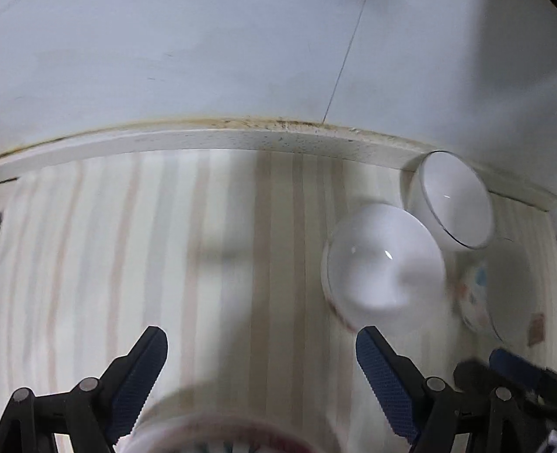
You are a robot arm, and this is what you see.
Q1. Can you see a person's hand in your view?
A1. No, I can't see anyone's hand in my view.

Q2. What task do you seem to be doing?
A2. I seem to be reaching toward the pale, rounded objects on the striped surface, perhaps to pick one up.

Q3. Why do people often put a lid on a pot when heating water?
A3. A lid keeps heat and steam in, so the water boils sooner.

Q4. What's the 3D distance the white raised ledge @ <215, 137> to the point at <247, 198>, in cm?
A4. 7.5

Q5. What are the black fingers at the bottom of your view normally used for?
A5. They are normally used for gripping and holding objects.

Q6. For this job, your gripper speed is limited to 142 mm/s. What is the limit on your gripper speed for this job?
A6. My gripper speed is limited to 142 mm/s.

